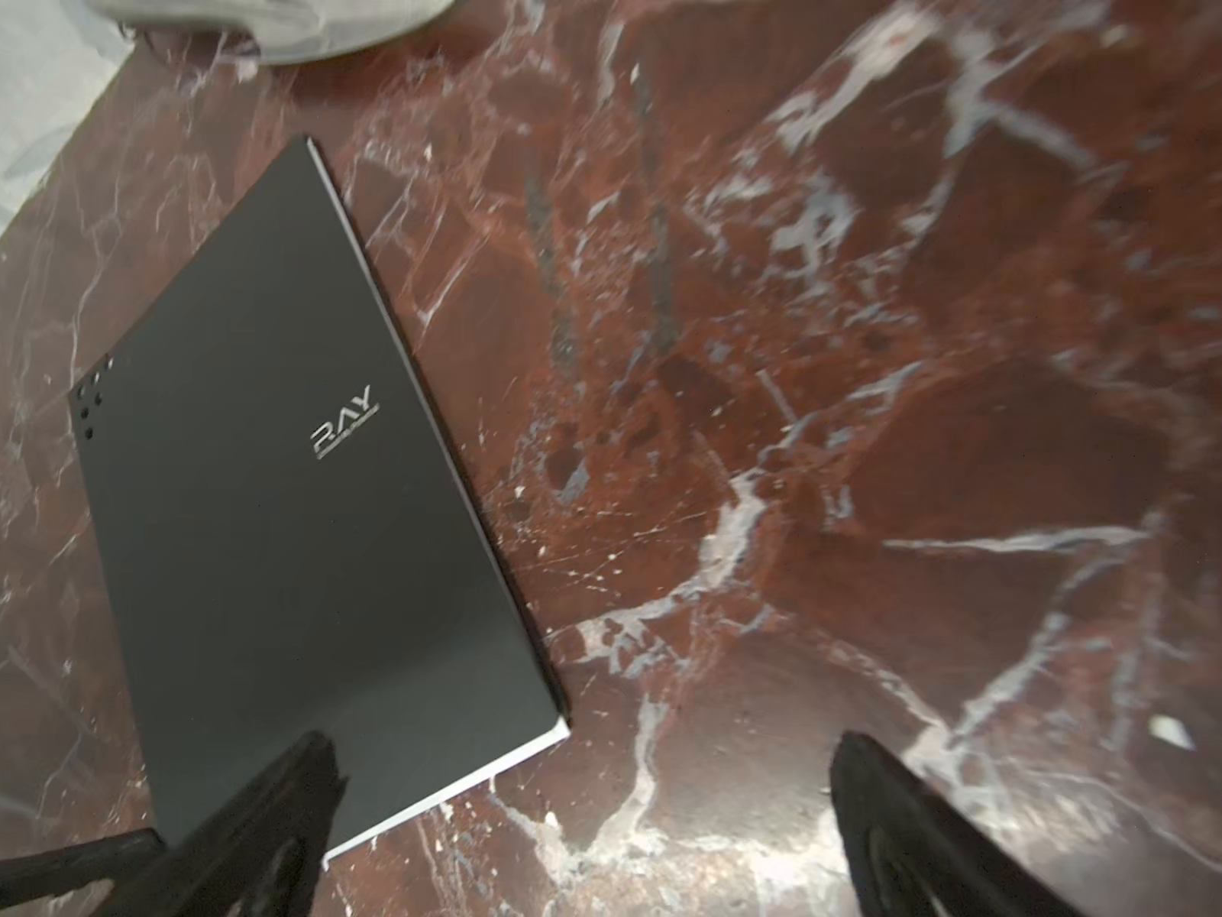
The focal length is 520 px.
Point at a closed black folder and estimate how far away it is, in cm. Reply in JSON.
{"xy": [277, 539], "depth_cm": 27.1}
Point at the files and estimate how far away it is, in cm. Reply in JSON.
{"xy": [465, 776], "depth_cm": 21.4}
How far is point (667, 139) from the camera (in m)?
0.194
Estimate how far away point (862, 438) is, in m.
0.161
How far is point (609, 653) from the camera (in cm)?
19.2
